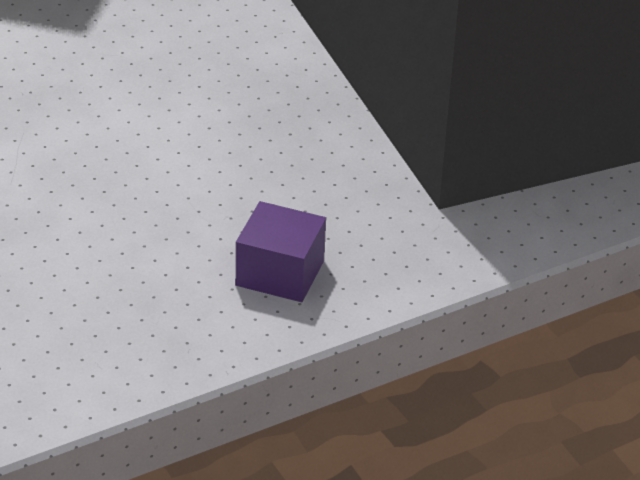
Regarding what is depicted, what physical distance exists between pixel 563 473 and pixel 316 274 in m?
0.839

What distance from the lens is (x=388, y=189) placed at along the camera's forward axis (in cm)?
80.8

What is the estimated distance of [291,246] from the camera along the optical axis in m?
0.744

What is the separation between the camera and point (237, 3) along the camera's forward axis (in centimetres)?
91.0

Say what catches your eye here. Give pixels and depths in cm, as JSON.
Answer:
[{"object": "block", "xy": [280, 251], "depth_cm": 74.2}]

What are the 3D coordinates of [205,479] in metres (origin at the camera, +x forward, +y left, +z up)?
(1.545, 0.090, -0.189)

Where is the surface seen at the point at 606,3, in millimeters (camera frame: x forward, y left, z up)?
(764, -112, 92)

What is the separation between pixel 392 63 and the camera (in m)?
0.811

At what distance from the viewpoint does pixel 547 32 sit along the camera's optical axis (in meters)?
0.761

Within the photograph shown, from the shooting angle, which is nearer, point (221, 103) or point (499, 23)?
point (499, 23)

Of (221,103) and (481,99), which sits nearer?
(481,99)

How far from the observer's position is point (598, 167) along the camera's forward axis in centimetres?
82.1

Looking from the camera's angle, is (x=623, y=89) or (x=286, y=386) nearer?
(x=286, y=386)

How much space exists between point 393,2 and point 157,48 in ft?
0.440

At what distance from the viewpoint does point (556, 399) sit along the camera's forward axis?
64.03 inches

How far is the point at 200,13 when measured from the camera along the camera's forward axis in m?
0.902

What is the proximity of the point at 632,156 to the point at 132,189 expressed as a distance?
0.210 metres

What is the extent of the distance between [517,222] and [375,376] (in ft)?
0.304
